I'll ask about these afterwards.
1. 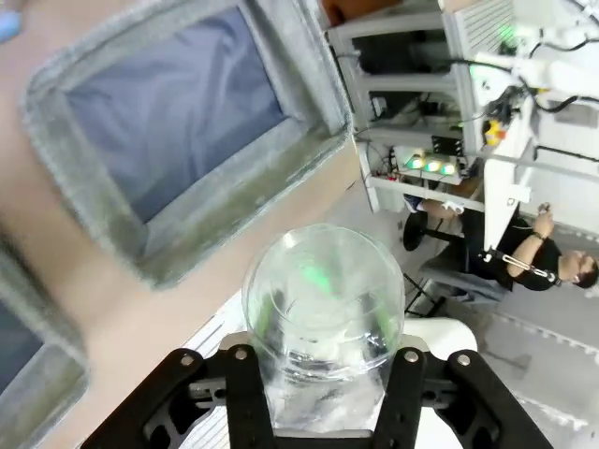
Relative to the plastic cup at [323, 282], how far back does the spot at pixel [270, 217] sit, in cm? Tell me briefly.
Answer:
About 33.0 centimetres further away.
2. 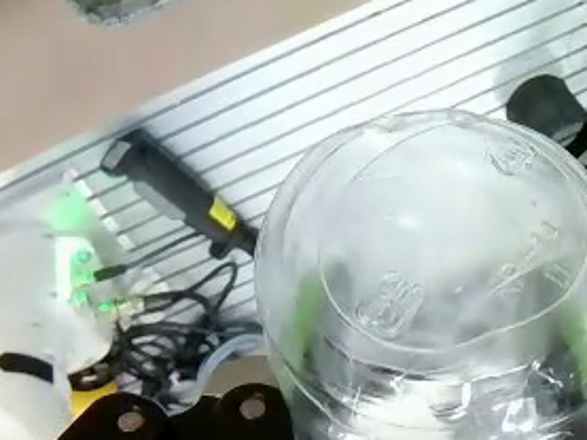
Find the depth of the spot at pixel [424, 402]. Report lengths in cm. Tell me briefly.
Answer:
Approximately 10.3 centimetres.
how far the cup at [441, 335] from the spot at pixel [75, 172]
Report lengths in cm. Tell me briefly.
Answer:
Looks like 73.2 centimetres.
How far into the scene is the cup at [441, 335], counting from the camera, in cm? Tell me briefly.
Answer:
Approximately 10.5 centimetres.
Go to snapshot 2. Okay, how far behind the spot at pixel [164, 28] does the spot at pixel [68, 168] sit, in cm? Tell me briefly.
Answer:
Estimated 23.0 centimetres.
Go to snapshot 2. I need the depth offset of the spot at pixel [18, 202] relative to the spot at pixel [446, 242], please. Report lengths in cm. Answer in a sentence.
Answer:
The spot at pixel [18, 202] is farther by 68.9 centimetres.
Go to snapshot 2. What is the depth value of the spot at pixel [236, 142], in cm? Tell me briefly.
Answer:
About 81.7 centimetres.
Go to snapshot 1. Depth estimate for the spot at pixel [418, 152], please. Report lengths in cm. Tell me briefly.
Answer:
Depth: 212.9 centimetres.
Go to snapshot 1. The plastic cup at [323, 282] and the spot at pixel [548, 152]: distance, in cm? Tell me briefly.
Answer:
About 309.5 centimetres.
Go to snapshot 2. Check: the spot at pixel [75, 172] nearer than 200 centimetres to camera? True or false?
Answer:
true
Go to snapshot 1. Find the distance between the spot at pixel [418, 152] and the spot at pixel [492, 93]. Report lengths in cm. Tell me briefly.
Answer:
Just about 98.0 centimetres.
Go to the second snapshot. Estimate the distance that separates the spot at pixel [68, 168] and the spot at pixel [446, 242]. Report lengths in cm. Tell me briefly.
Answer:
About 72.3 centimetres.
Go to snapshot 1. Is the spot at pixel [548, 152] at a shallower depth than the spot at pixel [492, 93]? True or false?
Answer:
false
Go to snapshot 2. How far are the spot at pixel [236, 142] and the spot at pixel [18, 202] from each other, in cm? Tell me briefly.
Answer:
Just about 24.7 centimetres.
